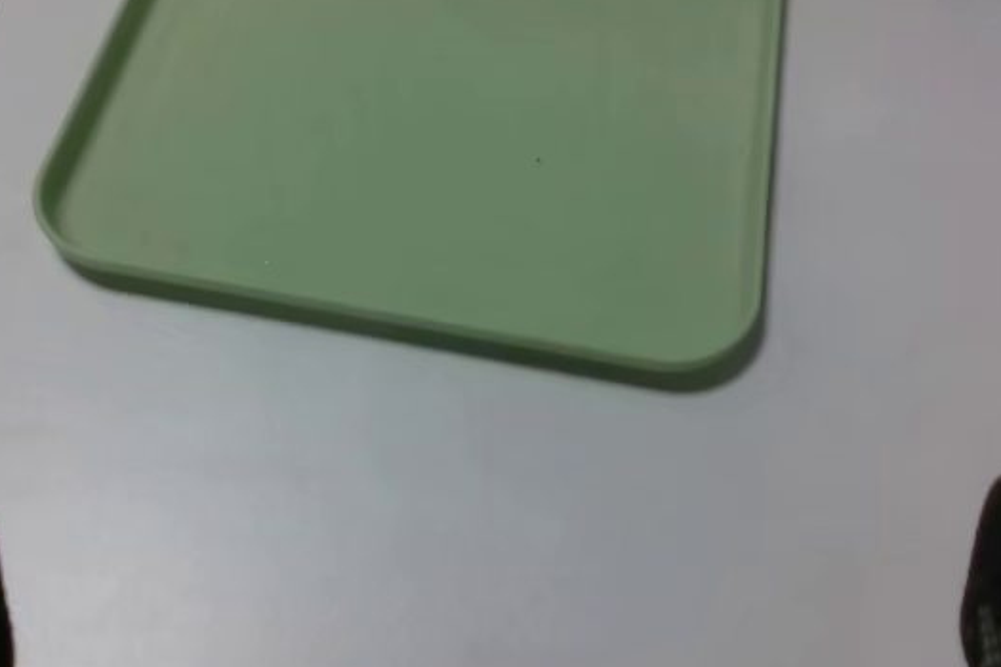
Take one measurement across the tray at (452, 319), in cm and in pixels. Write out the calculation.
True size ≈ 25.6 cm
Edges: (99, 66), (774, 112)
Size in pixels = sqrt((774 - 99)^2 + (112 - 66)^2) = 677 px
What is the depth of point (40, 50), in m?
0.46
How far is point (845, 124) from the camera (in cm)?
44.0
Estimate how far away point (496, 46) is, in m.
0.46
